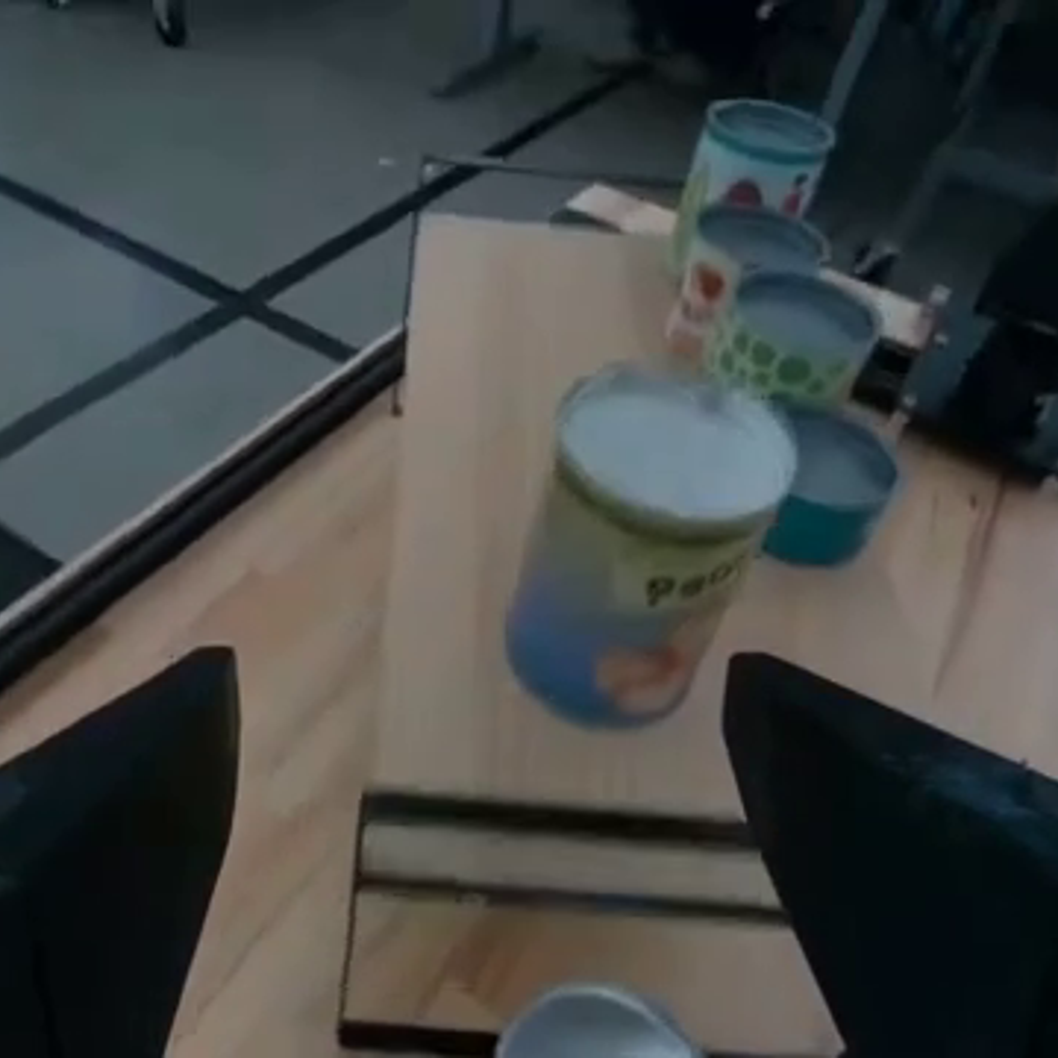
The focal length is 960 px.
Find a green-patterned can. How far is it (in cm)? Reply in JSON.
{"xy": [792, 348], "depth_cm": 38.4}
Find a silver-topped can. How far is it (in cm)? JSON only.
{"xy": [750, 239], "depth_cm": 44.3}
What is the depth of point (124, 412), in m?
1.965
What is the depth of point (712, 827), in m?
0.252
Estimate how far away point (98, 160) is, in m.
2.745
